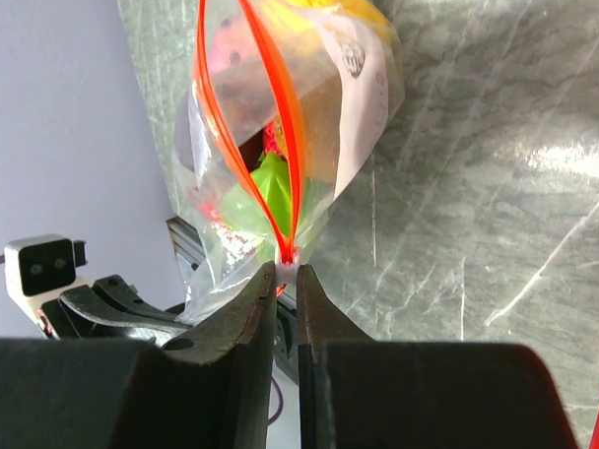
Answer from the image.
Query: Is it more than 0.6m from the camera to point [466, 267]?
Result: no
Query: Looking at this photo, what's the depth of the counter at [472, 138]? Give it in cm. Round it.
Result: Roughly 21cm.
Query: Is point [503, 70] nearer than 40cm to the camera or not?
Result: yes
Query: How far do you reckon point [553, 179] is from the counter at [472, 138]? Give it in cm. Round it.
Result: Just about 5cm.
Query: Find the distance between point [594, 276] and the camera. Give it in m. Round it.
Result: The depth is 0.19m.
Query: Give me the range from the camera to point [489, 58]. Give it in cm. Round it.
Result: Maybe 19cm.
